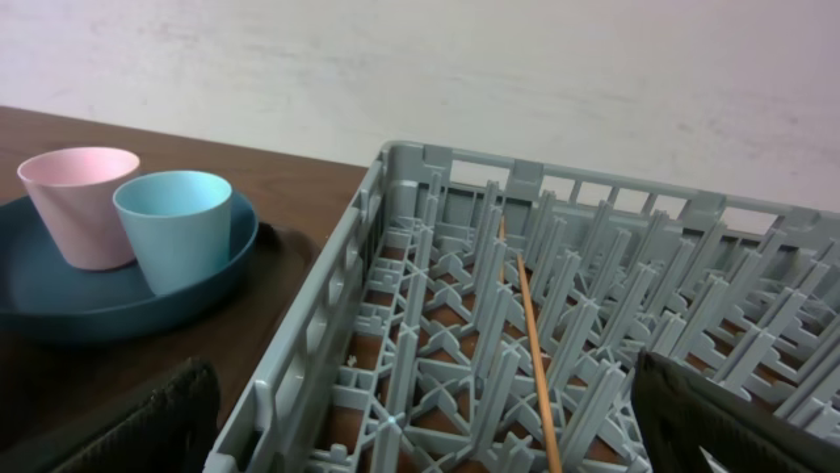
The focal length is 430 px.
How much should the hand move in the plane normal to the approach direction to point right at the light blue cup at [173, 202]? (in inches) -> You'd move 7.6 inches to the left and 1.8 inches down.
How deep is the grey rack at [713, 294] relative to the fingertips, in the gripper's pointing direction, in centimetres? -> Something like 19.7 centimetres.
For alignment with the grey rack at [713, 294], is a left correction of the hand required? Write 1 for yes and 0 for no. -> 0
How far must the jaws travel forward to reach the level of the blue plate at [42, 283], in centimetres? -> Around 20.6 centimetres forward.
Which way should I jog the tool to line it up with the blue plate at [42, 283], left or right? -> Left for the blue plate at [42, 283].
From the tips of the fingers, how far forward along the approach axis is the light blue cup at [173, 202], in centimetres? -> I'd say 24.3 centimetres.
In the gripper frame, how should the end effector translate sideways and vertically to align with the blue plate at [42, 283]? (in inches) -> To line the gripper up with the blue plate at [42, 283] in its own frame, it should move 11.4 inches to the left and 3.9 inches down.
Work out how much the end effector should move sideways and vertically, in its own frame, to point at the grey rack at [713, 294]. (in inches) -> The sideways and vertical offset from the gripper's axis to the grey rack at [713, 294] is 8.6 inches to the right and 3.9 inches down.
